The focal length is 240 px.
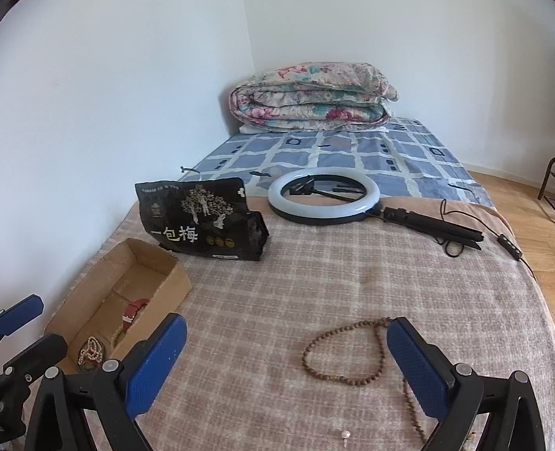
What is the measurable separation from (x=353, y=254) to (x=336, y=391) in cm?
22.2

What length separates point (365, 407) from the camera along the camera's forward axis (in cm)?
19.0

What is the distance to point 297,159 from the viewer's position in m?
0.759

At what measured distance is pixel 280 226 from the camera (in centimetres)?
46.5

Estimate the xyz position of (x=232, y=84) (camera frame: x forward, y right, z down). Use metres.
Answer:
(1.089, -0.235, -0.734)

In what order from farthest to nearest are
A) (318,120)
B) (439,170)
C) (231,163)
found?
(318,120)
(231,163)
(439,170)

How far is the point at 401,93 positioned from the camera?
1179 millimetres

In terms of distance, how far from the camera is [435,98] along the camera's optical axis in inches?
43.86

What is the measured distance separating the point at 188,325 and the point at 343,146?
78.1 centimetres

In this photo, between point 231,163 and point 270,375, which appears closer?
point 270,375

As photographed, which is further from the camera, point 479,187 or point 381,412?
point 479,187

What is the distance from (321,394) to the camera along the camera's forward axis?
212 mm

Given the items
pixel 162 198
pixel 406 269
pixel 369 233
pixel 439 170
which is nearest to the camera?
pixel 406 269

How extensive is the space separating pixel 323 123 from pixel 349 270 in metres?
0.838

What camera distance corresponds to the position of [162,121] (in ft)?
2.231

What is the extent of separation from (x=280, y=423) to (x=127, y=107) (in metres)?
0.765

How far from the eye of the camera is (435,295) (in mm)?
288

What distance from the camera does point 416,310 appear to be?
0.903 ft

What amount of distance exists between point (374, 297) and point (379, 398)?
5.64 inches

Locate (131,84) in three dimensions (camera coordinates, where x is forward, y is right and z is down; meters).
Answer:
(0.515, -0.418, -0.412)

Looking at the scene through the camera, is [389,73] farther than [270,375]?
Yes

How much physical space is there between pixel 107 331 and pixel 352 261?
0.418m

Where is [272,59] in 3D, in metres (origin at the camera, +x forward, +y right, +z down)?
(1.246, -0.035, -1.032)
